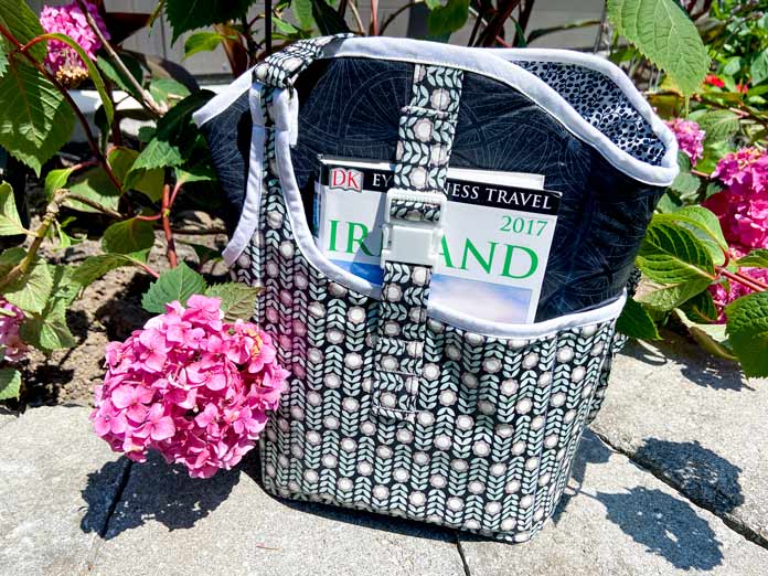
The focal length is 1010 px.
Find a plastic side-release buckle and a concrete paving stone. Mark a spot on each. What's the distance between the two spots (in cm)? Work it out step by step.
Plastic side-release buckle: at (412, 231), depth ≈ 52.1 cm
Concrete paving stone: at (258, 532), depth ≈ 60.8 cm
Gap across the image ≈ 19.9 cm
Depth gap = 60.8 − 52.1 = 8.7 cm
Straight-line distance = √(gap across the image² + depth gap²) = √(19.9² + 8.7²) = 21.7 cm
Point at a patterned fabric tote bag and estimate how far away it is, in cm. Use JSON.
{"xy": [390, 338], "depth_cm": 55.1}
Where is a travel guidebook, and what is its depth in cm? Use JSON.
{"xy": [470, 238], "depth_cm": 53.2}
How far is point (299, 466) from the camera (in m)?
0.611
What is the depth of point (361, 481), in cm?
60.5
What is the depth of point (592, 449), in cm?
70.0
